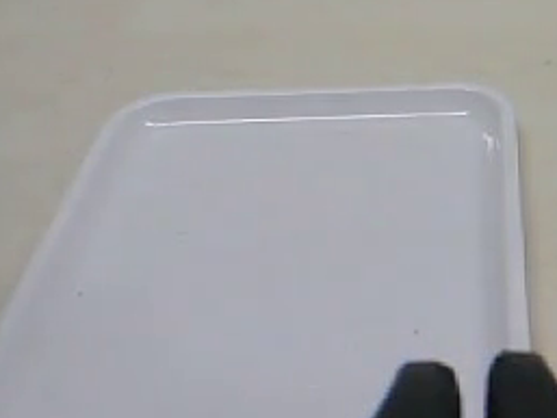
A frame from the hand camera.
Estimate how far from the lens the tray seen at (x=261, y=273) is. 16.9 inches
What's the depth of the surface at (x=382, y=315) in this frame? 15.8 inches
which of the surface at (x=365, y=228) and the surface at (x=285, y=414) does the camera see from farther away the surface at (x=365, y=228)
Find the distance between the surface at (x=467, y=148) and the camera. 19.0 inches
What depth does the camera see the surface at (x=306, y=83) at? 21.6 inches
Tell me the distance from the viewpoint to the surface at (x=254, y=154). 19.6 inches
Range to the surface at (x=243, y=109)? 20.7 inches
